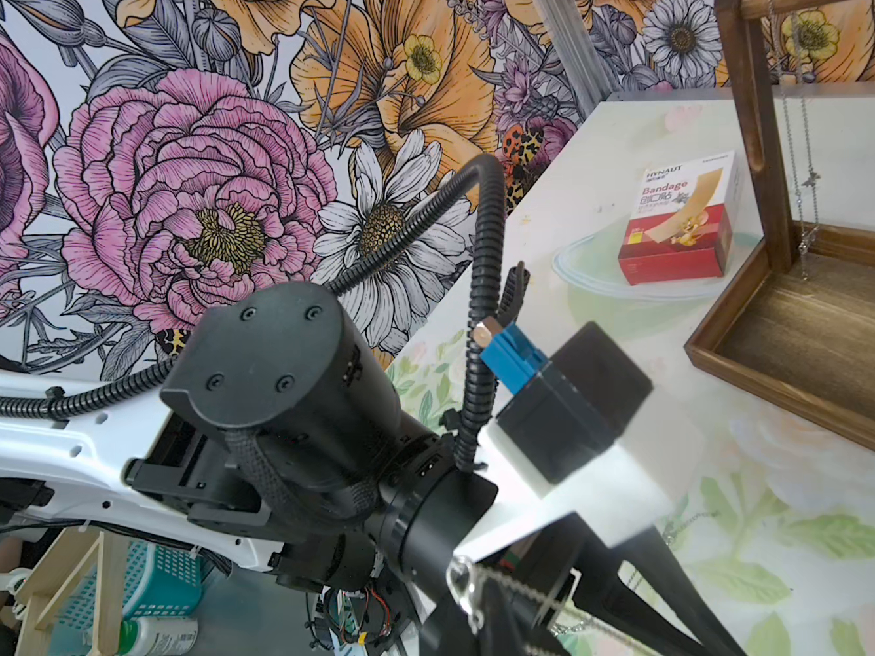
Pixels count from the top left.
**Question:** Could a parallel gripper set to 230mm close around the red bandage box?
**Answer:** Yes.

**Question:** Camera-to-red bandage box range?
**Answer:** The red bandage box sits about 476mm away.

